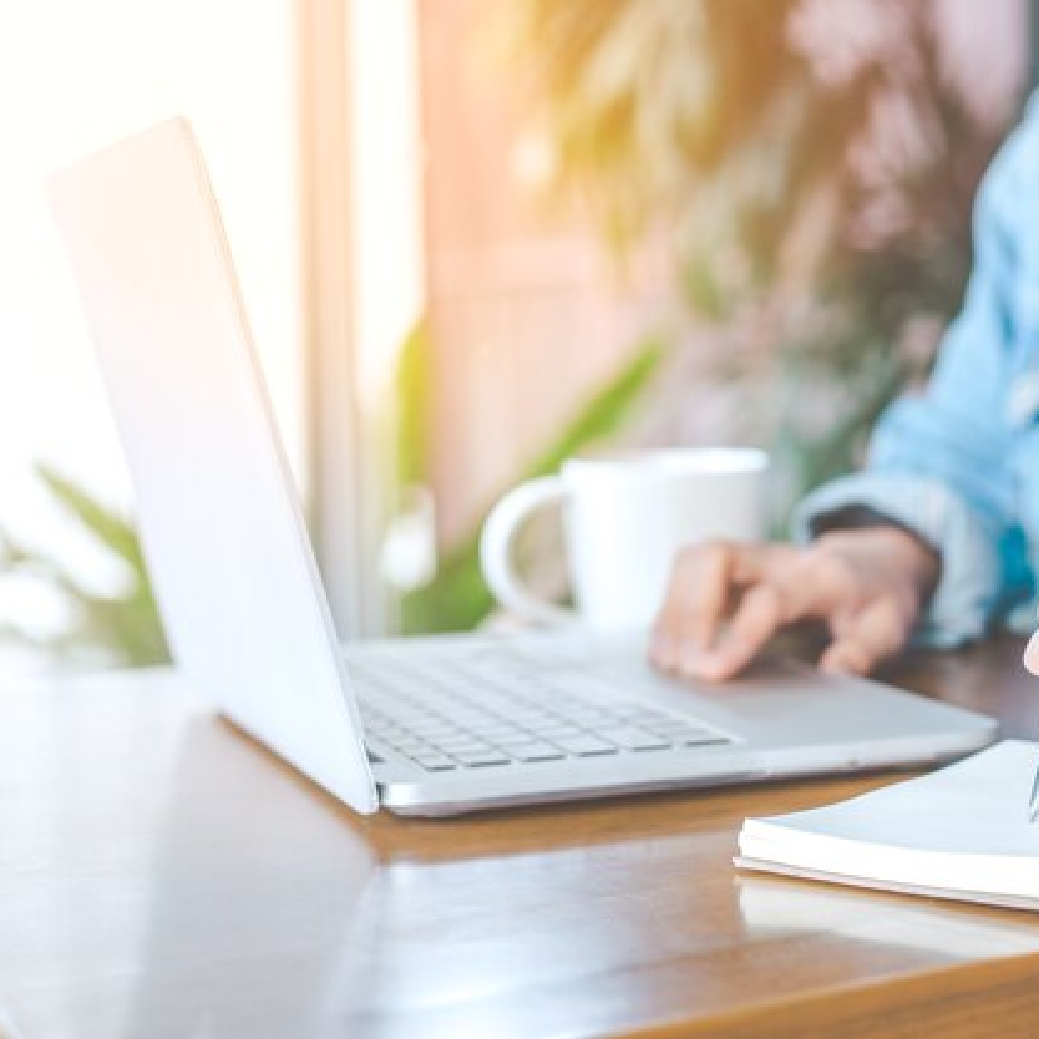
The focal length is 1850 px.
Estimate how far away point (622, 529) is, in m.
1.242
